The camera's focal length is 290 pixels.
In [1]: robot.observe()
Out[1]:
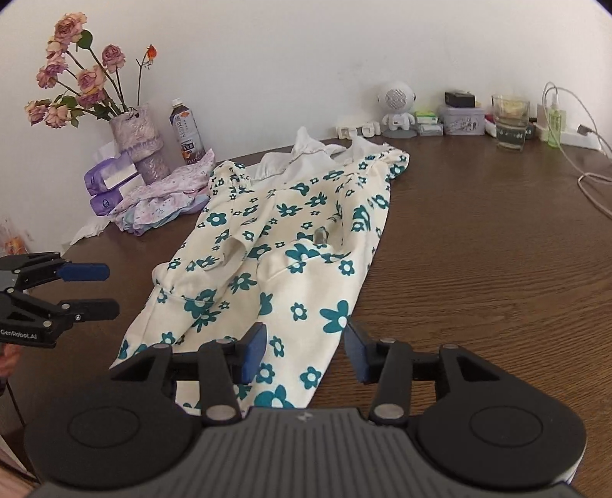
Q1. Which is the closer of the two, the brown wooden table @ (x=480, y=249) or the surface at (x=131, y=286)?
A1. brown wooden table @ (x=480, y=249)

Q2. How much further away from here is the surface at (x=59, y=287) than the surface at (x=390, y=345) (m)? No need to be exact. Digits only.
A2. 0.33

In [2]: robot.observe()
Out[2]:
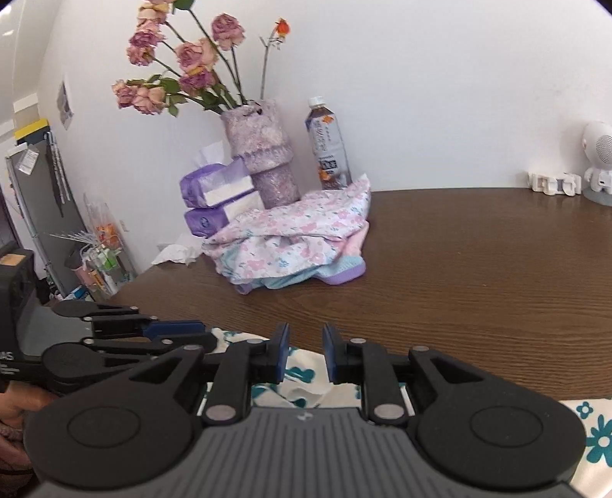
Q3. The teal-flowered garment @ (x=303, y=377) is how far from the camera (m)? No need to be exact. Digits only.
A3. 0.19

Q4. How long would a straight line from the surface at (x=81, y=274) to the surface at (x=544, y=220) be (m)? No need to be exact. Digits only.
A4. 2.67

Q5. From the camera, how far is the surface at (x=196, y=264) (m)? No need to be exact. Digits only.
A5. 0.49

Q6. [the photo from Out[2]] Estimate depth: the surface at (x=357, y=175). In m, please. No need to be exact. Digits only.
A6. 0.59

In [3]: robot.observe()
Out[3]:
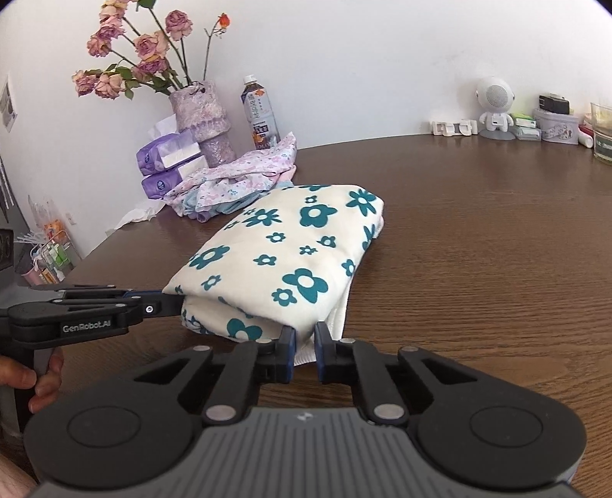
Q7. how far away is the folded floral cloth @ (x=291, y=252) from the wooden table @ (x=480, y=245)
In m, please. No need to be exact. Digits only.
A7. 0.17

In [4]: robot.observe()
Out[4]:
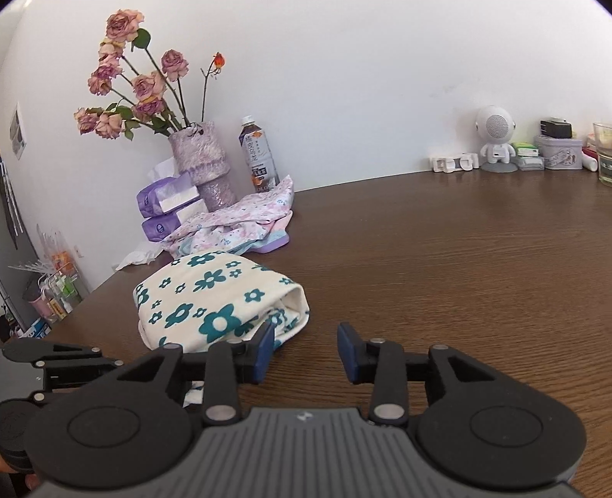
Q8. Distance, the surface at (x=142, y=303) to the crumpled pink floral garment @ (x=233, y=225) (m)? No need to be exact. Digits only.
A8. 0.24

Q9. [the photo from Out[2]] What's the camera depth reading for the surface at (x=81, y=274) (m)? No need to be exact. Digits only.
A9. 1.83

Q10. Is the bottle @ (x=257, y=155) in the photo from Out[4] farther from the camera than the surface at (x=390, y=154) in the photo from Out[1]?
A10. yes

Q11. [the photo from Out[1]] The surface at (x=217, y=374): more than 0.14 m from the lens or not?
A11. no

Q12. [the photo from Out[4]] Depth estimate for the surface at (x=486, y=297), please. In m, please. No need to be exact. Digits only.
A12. 0.21

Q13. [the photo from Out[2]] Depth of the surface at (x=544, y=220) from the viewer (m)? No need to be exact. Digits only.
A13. 0.30

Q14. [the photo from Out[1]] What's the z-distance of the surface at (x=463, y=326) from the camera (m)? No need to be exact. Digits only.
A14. 0.20

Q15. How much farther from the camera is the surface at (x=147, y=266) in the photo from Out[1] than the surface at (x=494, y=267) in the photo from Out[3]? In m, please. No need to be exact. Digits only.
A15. 0.19

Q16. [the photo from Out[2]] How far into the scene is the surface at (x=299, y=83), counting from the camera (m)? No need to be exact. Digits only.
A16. 0.55

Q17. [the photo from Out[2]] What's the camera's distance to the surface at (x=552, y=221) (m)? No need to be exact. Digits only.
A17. 0.29

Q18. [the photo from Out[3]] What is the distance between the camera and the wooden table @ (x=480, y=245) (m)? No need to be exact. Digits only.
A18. 0.23

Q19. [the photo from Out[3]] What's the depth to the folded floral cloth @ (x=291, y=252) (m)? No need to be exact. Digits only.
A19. 0.17

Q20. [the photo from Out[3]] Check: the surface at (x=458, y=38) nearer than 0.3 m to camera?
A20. no

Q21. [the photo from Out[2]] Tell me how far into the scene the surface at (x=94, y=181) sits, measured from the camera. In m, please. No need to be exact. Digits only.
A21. 1.51

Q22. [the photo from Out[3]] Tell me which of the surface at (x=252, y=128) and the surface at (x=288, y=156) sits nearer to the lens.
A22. surface at (x=288, y=156)

